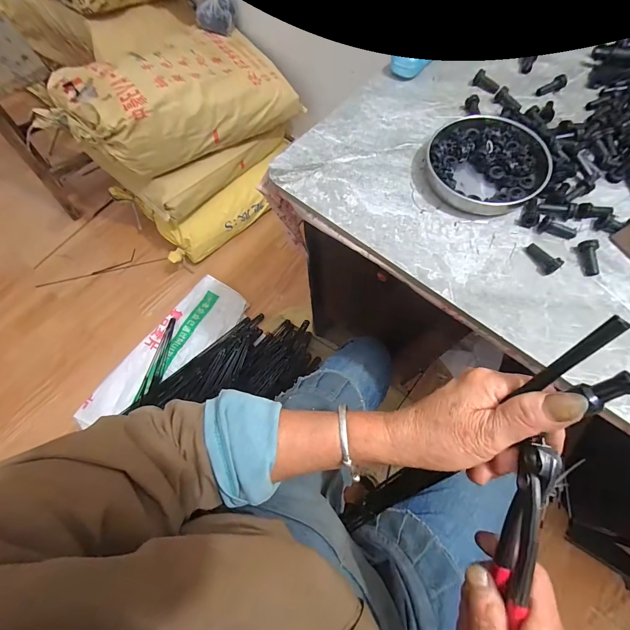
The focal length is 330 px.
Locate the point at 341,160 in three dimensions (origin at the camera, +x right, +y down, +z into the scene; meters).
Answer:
(0.035, -0.207, 0.437)

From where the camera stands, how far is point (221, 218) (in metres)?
1.232

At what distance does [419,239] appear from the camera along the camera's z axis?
38.3 centimetres

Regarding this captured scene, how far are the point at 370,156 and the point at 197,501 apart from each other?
437 mm

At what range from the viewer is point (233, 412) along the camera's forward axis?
0.269 m

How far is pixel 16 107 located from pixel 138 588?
90.54 inches

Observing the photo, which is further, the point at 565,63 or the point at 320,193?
the point at 565,63

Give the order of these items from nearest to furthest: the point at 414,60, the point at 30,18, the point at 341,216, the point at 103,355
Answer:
the point at 341,216
the point at 414,60
the point at 103,355
the point at 30,18

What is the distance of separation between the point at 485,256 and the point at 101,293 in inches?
52.96

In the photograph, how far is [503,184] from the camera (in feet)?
1.329

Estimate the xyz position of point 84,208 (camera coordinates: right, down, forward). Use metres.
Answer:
(-1.072, -0.493, 1.512)

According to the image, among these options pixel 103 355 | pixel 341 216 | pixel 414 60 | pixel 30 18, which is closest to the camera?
pixel 341 216

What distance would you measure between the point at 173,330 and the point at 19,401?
60.9 cm

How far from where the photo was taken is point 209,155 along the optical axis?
1.074 meters

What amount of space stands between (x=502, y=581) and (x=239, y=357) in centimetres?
85.1

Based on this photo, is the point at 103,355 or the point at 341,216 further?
the point at 103,355

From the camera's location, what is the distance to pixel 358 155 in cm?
44.0

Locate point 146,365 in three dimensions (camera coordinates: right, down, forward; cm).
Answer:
(-58.0, 17.4, 111.9)

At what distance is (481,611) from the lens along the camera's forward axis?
0.718 ft

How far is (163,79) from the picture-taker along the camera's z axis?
0.889 metres

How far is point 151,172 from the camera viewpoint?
974mm

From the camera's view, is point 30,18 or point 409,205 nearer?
point 409,205

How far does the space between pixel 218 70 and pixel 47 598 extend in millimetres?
1243
